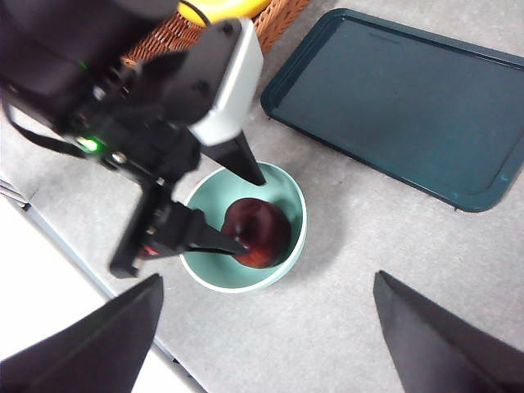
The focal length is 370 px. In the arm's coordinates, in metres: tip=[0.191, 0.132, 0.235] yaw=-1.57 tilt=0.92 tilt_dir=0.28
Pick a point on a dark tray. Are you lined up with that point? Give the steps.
Dark tray: pixel (422, 106)
Where the gripper would land, going straight down: (356, 351)
Error right in the image ≈ 0.091 m
Error up in the image ≈ 0.223 m
Image right, in the arm's axes = (cos(yaw), sin(yaw)) = (cos(-1.57), sin(-1.57)) = (0.001, -1.000)
Image up, in the arm's axes = (-sin(yaw), cos(yaw)) = (1.000, 0.001)
Move = error right * image right + error up * image up = 0.091 * (0.001, -1.000) + 0.223 * (1.000, 0.001) = (0.223, -0.091) m
Target = tip + move = (0.191, 0.132) + (0.223, -0.091) = (0.414, 0.041) m
Length of the move = sqrt(0.223^2 + (-0.091)^2) = 0.241 m
Lined up (within 0.02 m)? 0.241 >= 0.02, so no
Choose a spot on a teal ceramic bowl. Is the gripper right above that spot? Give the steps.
Teal ceramic bowl: pixel (215, 270)
Where the gripper would land, going straight down: (356, 351)
Error right in the image ≈ -0.114 m
Error up in the image ≈ 0.067 m
Image right, in the arm's axes = (cos(yaw), sin(yaw)) = (cos(-1.57), sin(-1.57)) = (0.001, -1.000)
Image up, in the arm's axes = (-sin(yaw), cos(yaw)) = (1.000, 0.001)
Move = error right * image right + error up * image up = -0.114 * (0.001, -1.000) + 0.067 * (1.000, 0.001) = (0.067, 0.114) m
Target = tip + move = (0.191, 0.132) + (0.067, 0.114) = (0.258, 0.246) m
Length of the move = sqrt(0.067^2 + 0.114^2) = 0.132 m
Lined up (within 0.02 m)? 0.132 >= 0.02, so no
